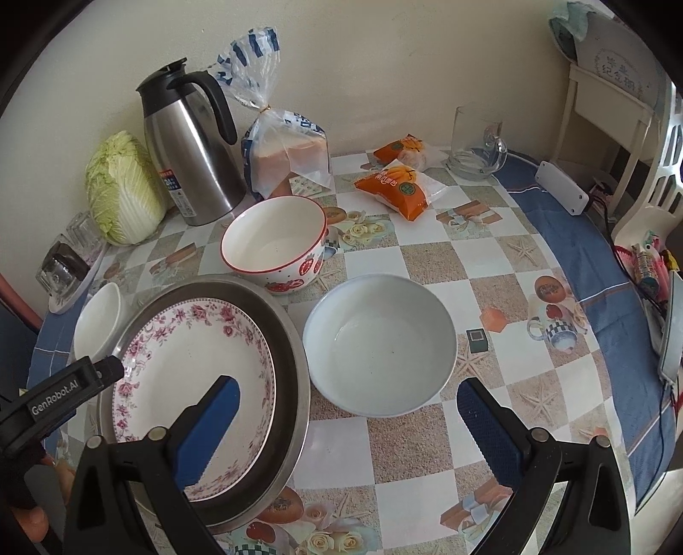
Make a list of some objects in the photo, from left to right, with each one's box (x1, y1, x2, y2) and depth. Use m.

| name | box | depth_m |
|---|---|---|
| round metal tray | [98, 275, 310, 534] | 0.120 |
| floral plate | [112, 298, 276, 501] | 0.213 |
| bagged bread loaf | [209, 27, 333, 200] | 0.288 |
| red rimmed bowl | [221, 196, 327, 295] | 0.312 |
| white bowl | [303, 275, 457, 418] | 0.222 |
| orange snack package | [354, 160, 447, 221] | 0.306 |
| orange snack package | [373, 134, 447, 171] | 0.363 |
| clear glass mug | [445, 102, 508, 181] | 0.348 |

